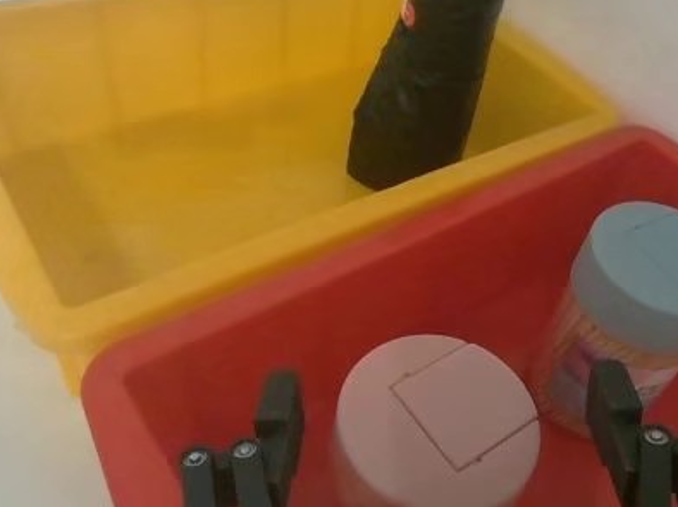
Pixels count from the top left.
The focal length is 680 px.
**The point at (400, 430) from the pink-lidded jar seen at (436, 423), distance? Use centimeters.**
That's roughly 0.8 cm.

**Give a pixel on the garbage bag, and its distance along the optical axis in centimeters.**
I can't spot any garbage bag.

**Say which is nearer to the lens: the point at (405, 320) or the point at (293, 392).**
It's the point at (293, 392).

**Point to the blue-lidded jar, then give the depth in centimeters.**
(642, 291), 18.8 cm

